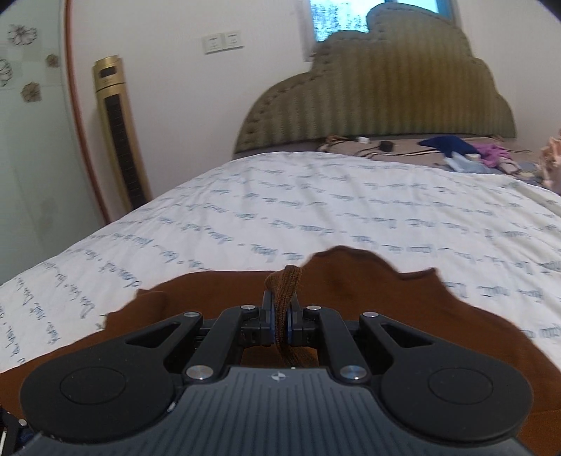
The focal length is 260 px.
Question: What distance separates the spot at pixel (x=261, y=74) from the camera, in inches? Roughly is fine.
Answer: Somewhere near 40 inches.

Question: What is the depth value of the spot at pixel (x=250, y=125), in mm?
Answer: About 1077 millimetres.

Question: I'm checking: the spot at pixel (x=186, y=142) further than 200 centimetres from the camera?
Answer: no

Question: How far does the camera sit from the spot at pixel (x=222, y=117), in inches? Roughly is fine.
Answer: I'd say 42 inches.

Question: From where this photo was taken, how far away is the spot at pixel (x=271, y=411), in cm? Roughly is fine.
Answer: The depth is 4 centimetres.

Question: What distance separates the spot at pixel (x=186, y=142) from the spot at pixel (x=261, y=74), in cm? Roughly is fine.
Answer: 46 centimetres or so.

